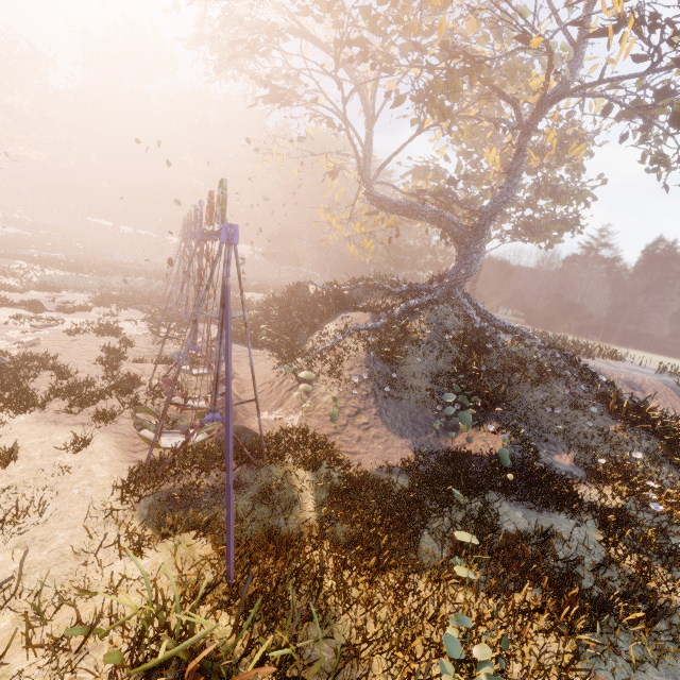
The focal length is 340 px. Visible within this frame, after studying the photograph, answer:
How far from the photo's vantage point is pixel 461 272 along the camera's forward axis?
21031 millimetres

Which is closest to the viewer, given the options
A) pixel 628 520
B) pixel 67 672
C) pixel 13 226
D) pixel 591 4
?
pixel 67 672

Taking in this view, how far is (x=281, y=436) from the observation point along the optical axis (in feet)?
36.7

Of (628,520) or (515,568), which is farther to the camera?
(628,520)

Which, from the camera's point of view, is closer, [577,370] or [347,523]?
[347,523]

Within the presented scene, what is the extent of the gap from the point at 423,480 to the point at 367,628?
18.9 feet

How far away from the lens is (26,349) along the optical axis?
14.8 metres

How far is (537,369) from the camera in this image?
1498cm

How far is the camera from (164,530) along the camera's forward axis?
6.89 meters

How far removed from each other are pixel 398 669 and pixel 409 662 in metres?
0.51

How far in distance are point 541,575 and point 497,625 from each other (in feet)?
6.76

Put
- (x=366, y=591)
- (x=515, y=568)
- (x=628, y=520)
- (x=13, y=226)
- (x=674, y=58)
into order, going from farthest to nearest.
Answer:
(x=13, y=226), (x=674, y=58), (x=628, y=520), (x=515, y=568), (x=366, y=591)

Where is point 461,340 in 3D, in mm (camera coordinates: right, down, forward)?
(5977, 26, 16703)

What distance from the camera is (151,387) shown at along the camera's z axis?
12367 mm

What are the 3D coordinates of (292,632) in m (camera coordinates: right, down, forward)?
(-0.57, 3.55, 4.12)

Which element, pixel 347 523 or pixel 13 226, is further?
pixel 13 226

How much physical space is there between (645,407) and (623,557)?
347 inches

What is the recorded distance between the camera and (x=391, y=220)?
3053 centimetres

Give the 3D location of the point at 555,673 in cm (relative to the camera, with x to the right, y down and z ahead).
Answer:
(324, 502, 512)

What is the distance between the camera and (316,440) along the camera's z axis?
420 inches

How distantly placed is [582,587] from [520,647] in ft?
9.68

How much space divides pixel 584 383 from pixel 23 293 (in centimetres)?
3583

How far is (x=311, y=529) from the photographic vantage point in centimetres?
808
